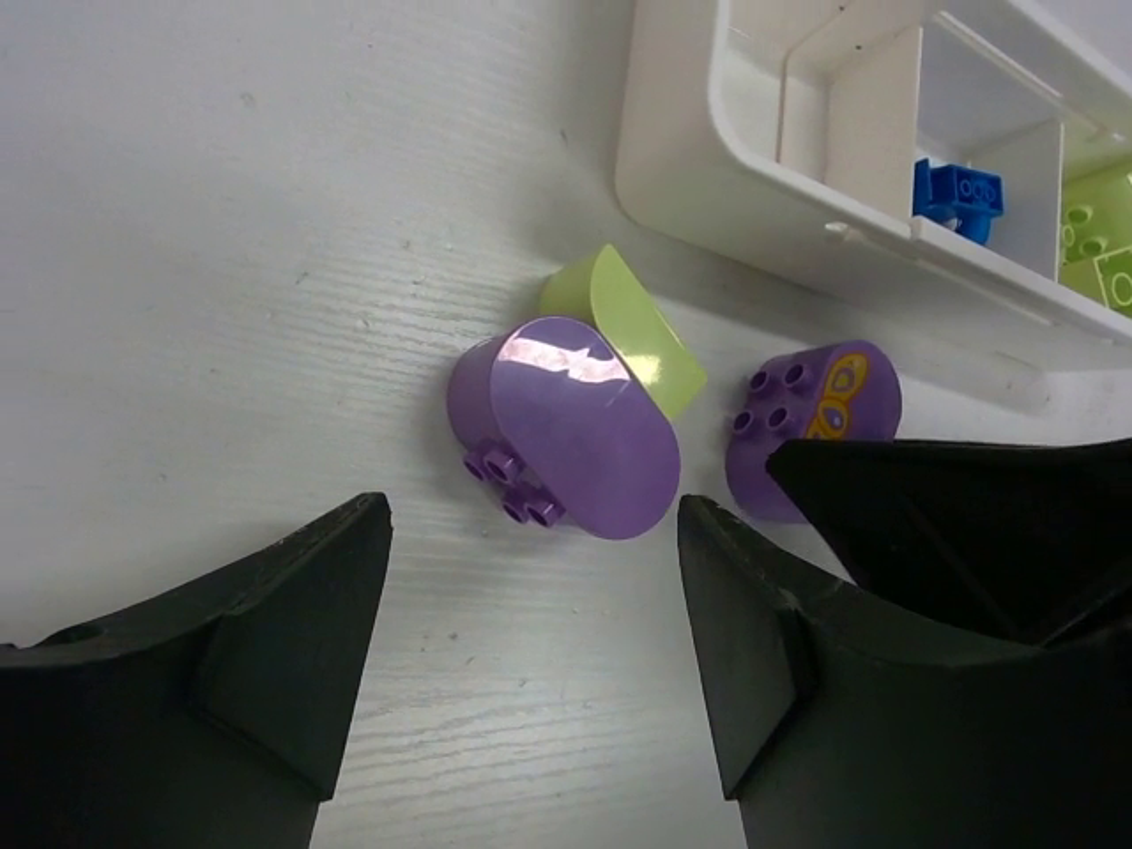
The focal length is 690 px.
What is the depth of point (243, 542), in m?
0.163
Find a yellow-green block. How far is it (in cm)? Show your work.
Location: (595, 290)
Opposite edges: (562, 268), (703, 384)
Size in pixels = sqrt((703 - 562)^2 + (384 - 268)^2) = 183 px
True size ≈ 5.0 cm
Distance = focal length * true size / size in pixels = 690 * 5.0 / 183 = 18.9 cm
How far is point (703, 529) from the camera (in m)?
0.128
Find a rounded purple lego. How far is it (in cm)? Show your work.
Location: (839, 390)
Opposite edges: (732, 490), (879, 352)
Size in pixels = sqrt((879 - 732)^2 + (490 - 352)^2) = 202 px
True size ≈ 6.4 cm
Distance = focal length * true size / size in pixels = 690 * 6.4 / 202 = 21.9 cm
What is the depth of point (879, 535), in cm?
18.5
